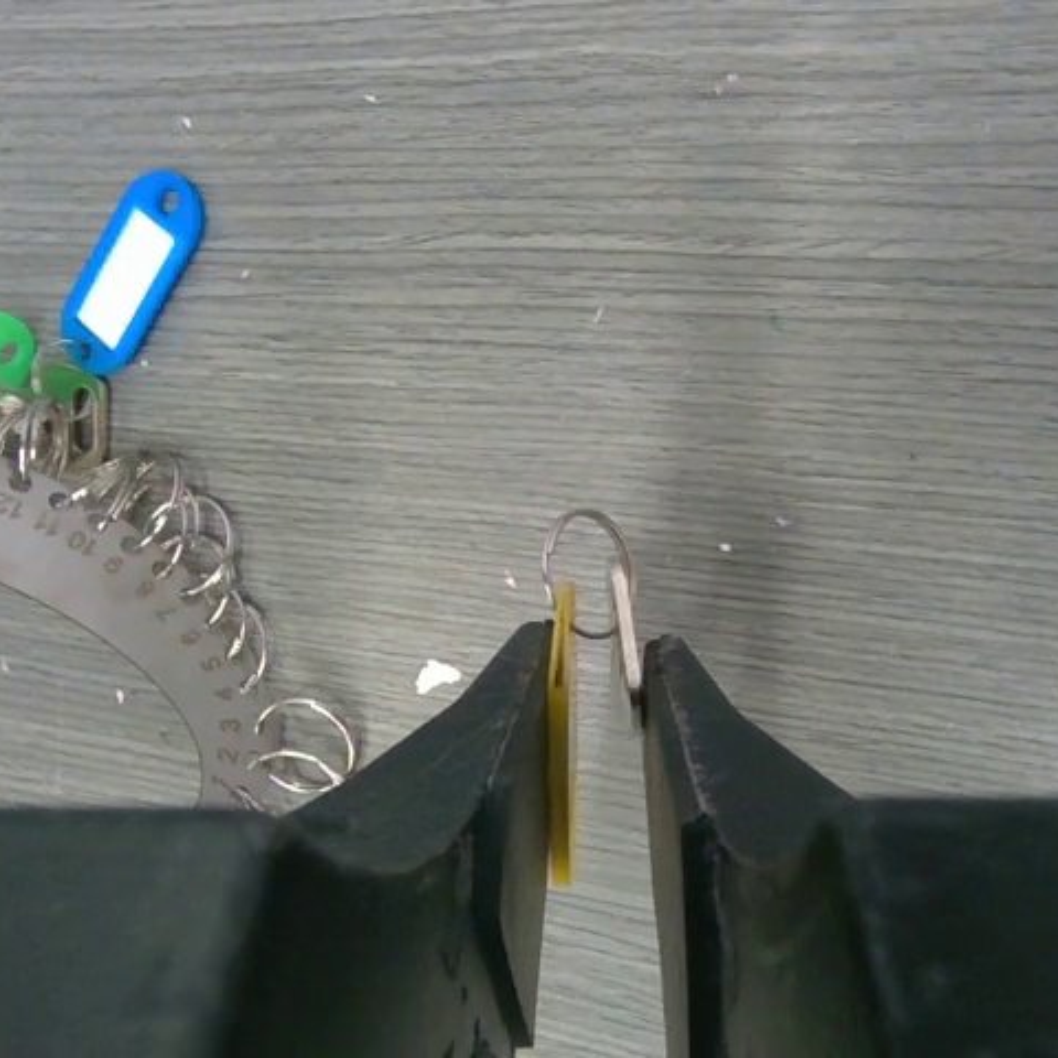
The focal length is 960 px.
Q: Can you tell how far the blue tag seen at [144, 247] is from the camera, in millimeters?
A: About 204 mm
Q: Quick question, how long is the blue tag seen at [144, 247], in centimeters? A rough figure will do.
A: About 5 cm
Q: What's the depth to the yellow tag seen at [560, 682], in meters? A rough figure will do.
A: About 0.13 m
